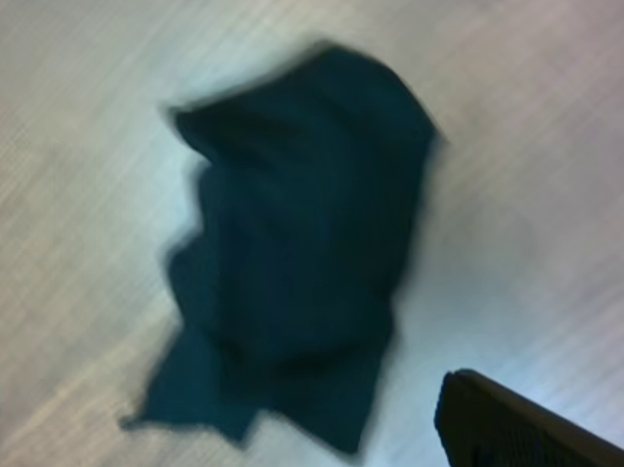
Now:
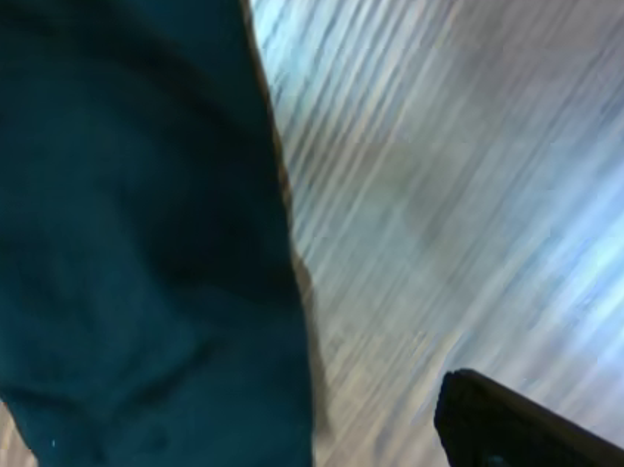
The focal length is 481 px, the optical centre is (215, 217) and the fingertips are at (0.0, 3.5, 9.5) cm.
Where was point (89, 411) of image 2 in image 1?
[247, 364]
